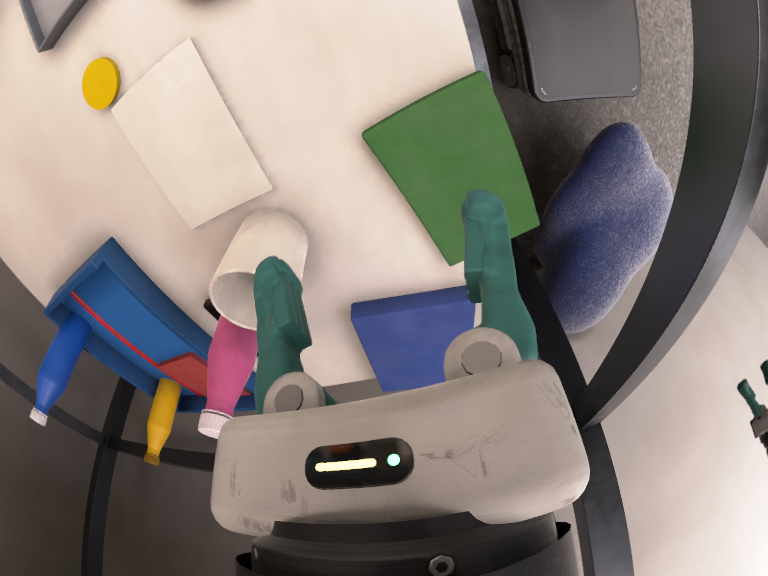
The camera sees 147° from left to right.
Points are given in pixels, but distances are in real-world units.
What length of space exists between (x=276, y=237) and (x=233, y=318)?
0.08 m

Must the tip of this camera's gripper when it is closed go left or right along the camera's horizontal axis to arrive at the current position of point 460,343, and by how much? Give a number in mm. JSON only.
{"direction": "right", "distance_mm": 22}

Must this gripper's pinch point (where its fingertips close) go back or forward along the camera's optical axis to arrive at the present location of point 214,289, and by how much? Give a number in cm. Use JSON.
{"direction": "forward", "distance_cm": 10.3}

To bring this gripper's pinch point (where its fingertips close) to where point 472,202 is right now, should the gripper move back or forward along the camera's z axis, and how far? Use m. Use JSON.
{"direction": "back", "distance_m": 0.022}

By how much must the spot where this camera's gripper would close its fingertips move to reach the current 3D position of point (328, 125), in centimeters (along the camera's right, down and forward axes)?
(-4.0, -11.2, 9.2)

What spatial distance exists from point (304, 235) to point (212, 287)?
103 millimetres

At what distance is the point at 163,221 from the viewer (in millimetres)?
260

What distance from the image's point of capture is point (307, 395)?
0.236 ft

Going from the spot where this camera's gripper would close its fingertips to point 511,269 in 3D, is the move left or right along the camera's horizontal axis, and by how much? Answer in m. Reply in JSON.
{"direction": "right", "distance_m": 0.041}

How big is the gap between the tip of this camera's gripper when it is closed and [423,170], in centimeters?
14.3

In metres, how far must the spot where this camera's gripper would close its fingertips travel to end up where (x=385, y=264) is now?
0.20

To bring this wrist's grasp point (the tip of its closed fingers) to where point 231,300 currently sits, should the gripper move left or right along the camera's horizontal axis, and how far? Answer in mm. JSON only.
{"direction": "left", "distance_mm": 138}

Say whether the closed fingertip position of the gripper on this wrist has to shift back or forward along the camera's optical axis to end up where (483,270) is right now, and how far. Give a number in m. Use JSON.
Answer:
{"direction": "back", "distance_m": 0.039}

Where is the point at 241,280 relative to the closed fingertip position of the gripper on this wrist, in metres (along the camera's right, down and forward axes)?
(-0.137, 0.011, 0.152)

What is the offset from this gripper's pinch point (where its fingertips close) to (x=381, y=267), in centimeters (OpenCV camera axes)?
(0.1, -0.4, 20.8)

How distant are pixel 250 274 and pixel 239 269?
0.296 ft

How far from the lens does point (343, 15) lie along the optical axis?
0.15m

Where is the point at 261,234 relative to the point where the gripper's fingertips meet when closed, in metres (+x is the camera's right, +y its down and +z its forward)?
(-0.099, -0.026, 0.113)

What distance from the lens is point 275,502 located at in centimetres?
4.1

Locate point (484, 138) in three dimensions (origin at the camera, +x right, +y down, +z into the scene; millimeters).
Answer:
(82, -122, 214)
